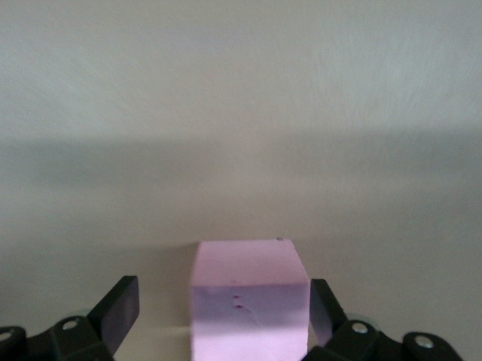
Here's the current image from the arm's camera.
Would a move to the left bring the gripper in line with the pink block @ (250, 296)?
No.
